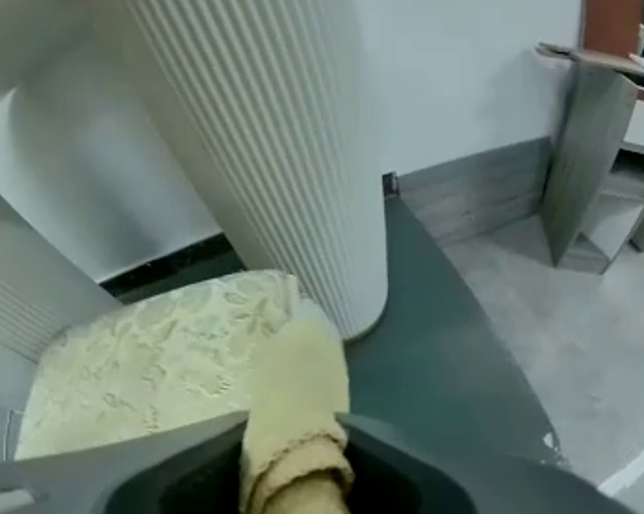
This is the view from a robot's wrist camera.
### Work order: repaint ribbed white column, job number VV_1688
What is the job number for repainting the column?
The job number is VV_1688.

### please estimate depth for the spot at (164, 357)
Roughly is fine. Tell me briefly.
Depth: 202 millimetres.

### How far does the camera sit from pixel (451, 327)? Roughly is fine. Tell me briefly.
The depth is 587 millimetres.

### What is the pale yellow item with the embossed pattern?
A piece of cloth

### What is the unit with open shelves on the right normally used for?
It is normally used for storing or displaying things.

### Which is at less depth: pixel (271, 479) or the ribbed pedestal at (257, 78)? Tell me briefly.
The nearer one is pixel (271, 479).

### Along the viewing direction, how far away is the cloth at (294, 479)? Roughly is fine. Tell me briefly.
68 millimetres from the camera.

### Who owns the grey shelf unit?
The photo can't show who owns the grey shelf unit.

